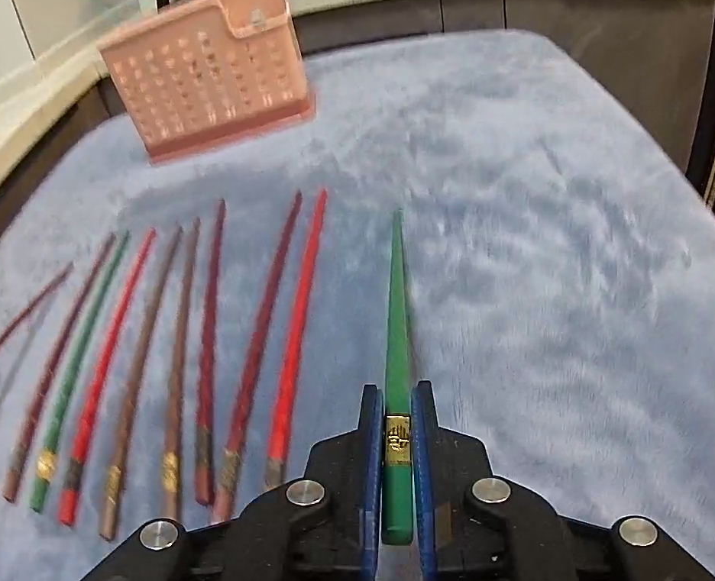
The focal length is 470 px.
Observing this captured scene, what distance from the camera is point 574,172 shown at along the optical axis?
0.979 feet

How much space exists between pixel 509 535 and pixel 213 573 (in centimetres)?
4.6

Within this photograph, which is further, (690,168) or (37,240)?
(690,168)

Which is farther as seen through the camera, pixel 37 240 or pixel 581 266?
pixel 37 240

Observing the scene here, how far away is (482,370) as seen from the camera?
0.698ft

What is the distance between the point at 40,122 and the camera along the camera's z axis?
602mm

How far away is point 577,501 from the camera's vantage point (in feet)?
0.526

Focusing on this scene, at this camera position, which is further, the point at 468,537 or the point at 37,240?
the point at 37,240

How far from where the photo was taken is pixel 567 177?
0.297 meters

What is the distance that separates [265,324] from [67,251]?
25.7cm

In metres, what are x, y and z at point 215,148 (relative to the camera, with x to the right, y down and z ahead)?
(-0.143, -0.140, 0.442)

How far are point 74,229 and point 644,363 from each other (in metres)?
0.479

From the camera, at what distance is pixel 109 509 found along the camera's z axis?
196mm

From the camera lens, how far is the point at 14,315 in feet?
1.109

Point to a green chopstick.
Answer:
(396, 305)

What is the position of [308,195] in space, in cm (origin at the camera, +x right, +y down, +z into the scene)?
(-3.7, -7.0, 34.3)

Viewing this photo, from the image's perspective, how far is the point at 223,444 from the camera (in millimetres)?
217

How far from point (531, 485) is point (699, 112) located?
1.146 m
